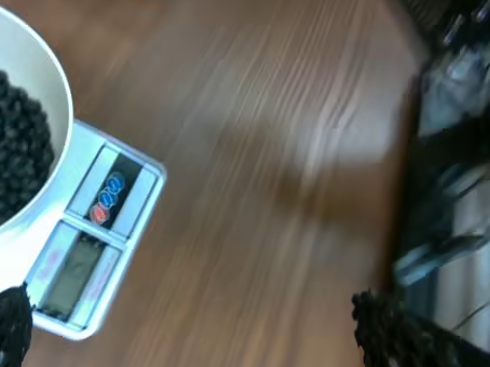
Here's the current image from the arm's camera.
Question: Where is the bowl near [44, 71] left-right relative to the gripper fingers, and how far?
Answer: left: 4.1 inches

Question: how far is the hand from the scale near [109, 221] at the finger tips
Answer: approx. 7.9 inches

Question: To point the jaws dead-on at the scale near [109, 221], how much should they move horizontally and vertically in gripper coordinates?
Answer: left: 2.9 inches, then down: 3.1 inches

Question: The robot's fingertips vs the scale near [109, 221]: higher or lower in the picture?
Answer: lower

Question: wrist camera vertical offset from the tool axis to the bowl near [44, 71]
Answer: up: 1.5 inches

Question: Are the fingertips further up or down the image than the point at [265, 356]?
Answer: up

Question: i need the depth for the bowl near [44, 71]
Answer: approx. 9.0 inches

